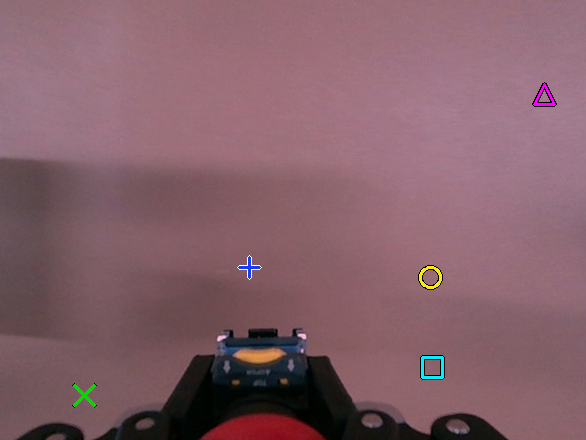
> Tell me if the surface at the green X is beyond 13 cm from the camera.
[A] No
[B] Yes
B
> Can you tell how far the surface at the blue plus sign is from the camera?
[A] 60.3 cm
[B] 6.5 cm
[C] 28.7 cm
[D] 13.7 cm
C
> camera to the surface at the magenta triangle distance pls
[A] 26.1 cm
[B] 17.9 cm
A
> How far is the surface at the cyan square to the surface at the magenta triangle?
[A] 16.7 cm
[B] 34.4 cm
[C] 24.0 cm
A
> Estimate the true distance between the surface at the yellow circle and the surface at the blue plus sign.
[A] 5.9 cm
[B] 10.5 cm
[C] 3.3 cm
B
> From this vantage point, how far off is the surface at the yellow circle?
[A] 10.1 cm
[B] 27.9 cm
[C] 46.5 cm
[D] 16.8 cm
B
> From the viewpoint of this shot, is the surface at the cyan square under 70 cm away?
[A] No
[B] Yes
B
